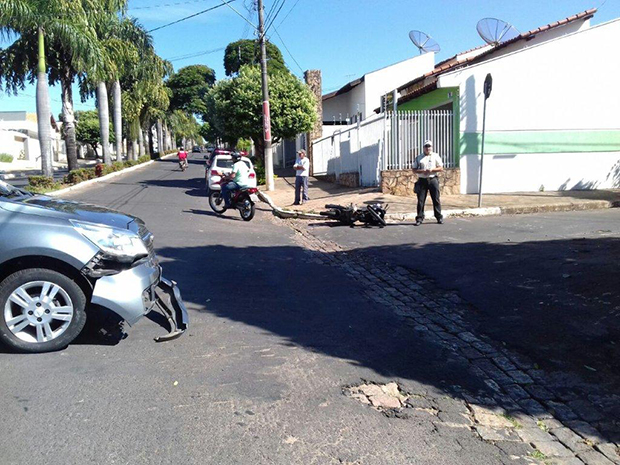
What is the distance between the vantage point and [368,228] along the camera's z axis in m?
13.0

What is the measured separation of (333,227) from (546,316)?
7.74 m

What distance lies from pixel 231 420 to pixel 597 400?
2603mm

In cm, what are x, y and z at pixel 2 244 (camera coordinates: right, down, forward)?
(-248, 10, 481)

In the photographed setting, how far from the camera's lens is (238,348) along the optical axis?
17.0ft

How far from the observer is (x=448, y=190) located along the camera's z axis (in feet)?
58.7

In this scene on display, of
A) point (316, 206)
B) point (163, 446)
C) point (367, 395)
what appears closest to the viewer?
point (163, 446)

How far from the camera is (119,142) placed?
3838 cm

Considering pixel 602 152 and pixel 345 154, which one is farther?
pixel 345 154

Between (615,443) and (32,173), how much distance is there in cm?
4456

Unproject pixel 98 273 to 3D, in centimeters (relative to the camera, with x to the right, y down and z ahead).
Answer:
(-175, 34, 493)

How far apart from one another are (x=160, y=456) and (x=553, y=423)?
2.56 m

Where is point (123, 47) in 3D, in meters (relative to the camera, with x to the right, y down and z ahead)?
(-10.04, -9.96, 32.16)

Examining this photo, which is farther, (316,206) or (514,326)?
(316,206)

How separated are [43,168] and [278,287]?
839 inches

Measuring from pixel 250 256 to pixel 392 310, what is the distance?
3630 mm

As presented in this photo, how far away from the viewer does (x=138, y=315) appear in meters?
4.99

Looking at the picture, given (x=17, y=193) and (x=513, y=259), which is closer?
(x=17, y=193)

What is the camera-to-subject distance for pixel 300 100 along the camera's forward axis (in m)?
25.0

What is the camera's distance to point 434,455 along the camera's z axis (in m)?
3.50

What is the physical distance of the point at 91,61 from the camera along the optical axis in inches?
976

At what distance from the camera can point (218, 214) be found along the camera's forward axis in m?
16.0

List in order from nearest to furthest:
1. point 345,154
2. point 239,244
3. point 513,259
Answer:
1. point 513,259
2. point 239,244
3. point 345,154
